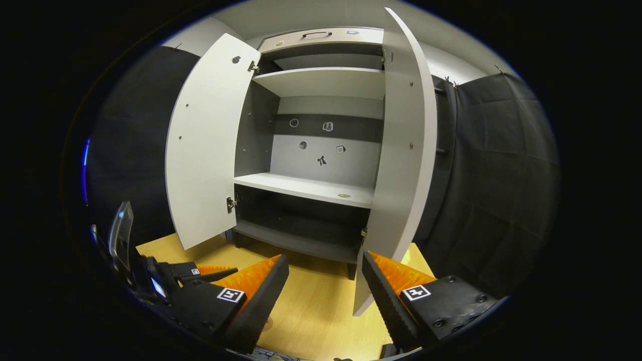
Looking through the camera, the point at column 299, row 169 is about 72 cm away.
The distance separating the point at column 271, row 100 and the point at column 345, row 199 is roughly 59 cm.
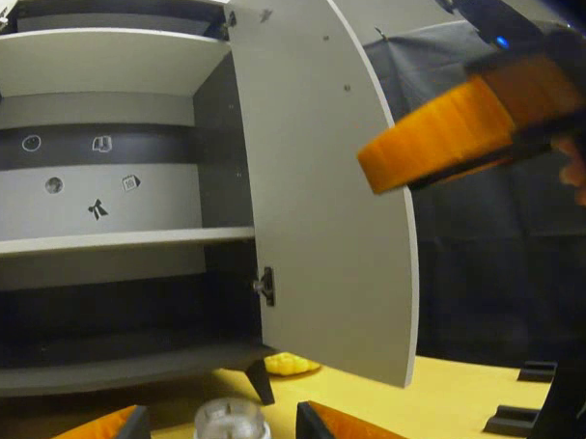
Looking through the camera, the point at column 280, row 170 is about 42 cm away.
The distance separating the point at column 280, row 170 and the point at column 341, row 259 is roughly 17 cm.
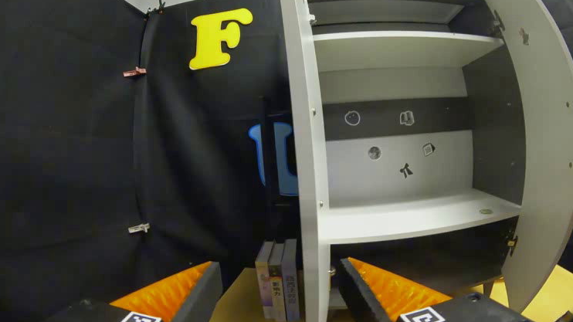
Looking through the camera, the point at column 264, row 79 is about 90 cm away.
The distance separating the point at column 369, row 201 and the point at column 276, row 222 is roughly 39 cm.
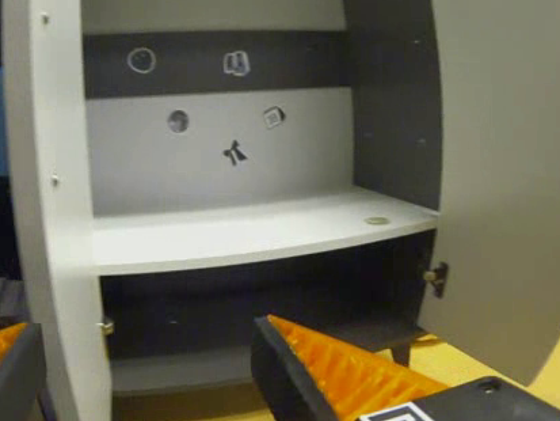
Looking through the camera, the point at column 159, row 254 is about 49 cm away.
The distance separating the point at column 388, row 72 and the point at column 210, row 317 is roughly 55 cm.
